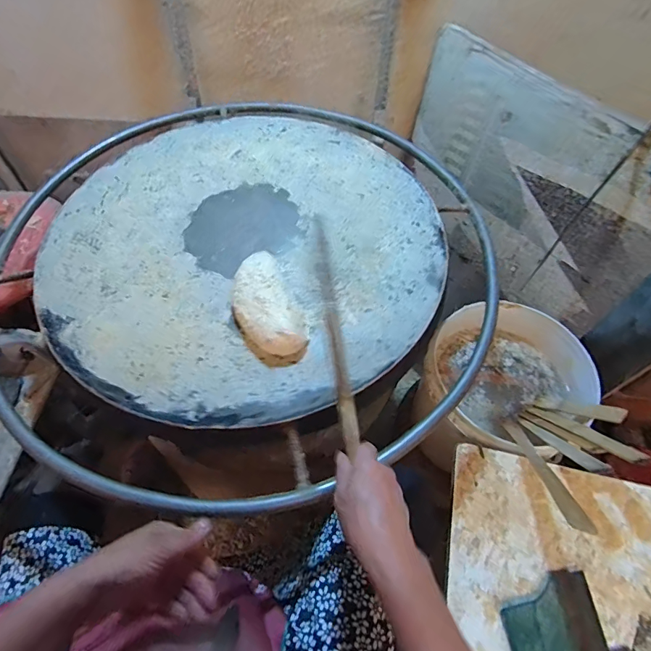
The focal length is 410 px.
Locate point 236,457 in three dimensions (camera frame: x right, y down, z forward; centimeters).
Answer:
(-17.9, 26.5, 83.0)

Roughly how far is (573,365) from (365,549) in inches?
24.48

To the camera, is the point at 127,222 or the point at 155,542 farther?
the point at 127,222

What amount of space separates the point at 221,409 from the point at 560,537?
20.32 inches

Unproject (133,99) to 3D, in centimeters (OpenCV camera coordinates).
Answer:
(-49.1, -57.7, 102.8)

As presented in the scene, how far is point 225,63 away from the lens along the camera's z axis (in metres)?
0.932

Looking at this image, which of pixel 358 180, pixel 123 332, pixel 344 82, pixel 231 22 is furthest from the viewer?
pixel 344 82

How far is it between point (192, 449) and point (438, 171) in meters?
0.742

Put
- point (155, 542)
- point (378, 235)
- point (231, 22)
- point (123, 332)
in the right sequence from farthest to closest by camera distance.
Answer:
1. point (231, 22)
2. point (378, 235)
3. point (123, 332)
4. point (155, 542)

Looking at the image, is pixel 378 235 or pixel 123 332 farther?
pixel 378 235

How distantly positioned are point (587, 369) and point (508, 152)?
45.9 cm

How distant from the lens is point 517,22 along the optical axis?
2.834ft

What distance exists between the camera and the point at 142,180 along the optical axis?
28.43 inches

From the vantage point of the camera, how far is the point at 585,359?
2.545ft

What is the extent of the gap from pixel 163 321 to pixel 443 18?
830 mm

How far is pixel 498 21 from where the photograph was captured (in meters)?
0.863

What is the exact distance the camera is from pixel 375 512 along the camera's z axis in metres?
0.381

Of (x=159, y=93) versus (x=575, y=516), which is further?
(x=159, y=93)

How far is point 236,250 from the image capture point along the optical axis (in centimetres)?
64.6

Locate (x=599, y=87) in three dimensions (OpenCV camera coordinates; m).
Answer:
(0.613, -0.535, 0.936)

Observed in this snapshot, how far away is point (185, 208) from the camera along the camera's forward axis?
2.274 ft

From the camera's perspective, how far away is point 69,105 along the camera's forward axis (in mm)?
1045

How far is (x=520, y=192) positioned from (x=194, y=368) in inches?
29.92
